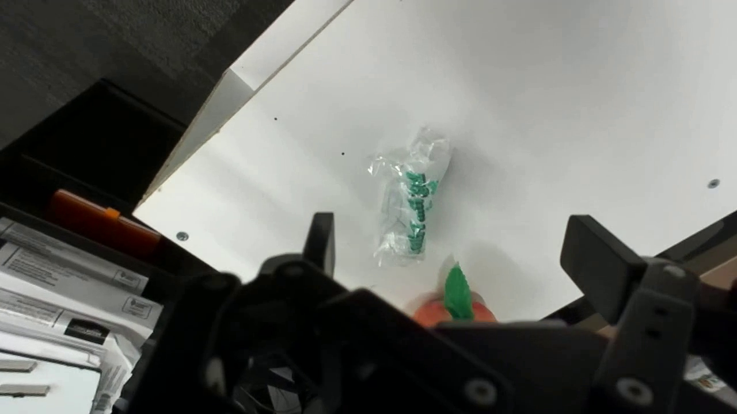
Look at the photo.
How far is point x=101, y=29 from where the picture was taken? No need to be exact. Roughly 0.93 m.
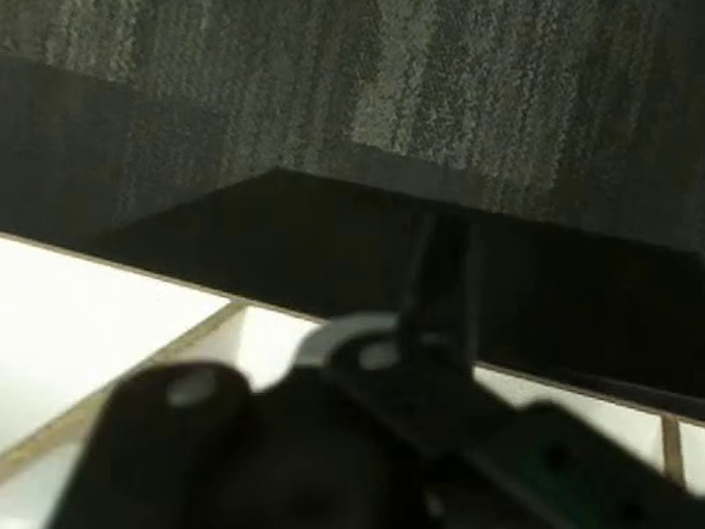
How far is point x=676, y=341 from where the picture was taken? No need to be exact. Roughly 0.80 m.
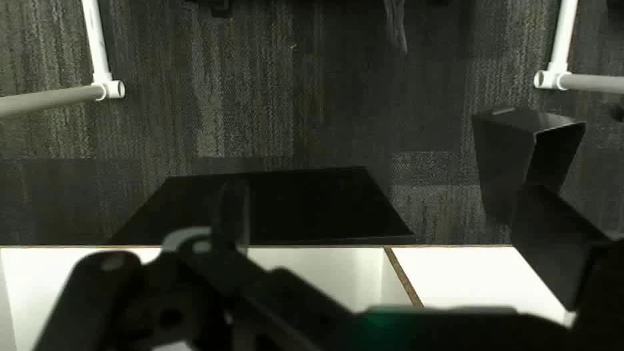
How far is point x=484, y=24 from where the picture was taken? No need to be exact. Roughly 1.18 m.
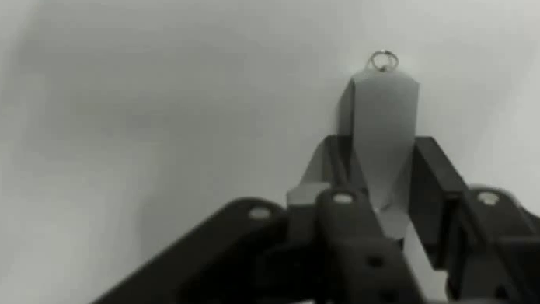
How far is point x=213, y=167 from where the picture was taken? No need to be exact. Roughly 0.17 m.
